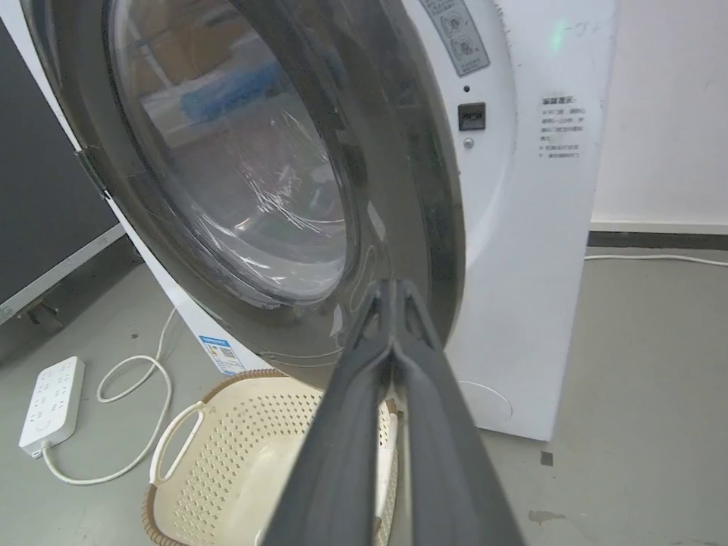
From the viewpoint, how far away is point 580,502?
47.1 cm

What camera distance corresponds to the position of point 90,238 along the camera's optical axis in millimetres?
1093

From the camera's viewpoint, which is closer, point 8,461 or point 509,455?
point 509,455

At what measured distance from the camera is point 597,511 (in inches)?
18.01

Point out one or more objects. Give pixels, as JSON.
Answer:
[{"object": "door", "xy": [424, 190]}]

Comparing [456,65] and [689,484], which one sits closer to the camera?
[456,65]

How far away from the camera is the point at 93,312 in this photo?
44.53 inches

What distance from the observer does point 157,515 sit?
0.439 metres

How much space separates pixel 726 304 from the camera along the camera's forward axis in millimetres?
649

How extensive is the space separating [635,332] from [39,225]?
138.6 centimetres

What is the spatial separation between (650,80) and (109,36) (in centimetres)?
82.6

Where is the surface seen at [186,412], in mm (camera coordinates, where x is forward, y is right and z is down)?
(522, -244, 192)

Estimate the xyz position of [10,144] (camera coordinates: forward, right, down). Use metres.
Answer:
(0.887, -0.842, -0.307)

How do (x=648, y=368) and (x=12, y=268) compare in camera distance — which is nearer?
(x=648, y=368)

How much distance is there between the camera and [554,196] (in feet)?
0.975

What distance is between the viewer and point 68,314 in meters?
1.157

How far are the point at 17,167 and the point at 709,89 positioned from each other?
1491 millimetres

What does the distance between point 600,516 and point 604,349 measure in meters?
0.287
